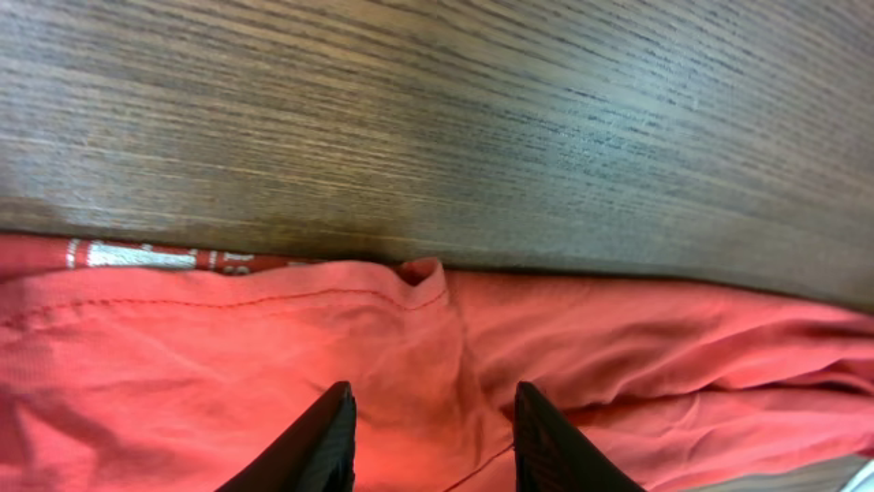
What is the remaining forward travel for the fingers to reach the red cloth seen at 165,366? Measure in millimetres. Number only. 32
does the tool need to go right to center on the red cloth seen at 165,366 No.
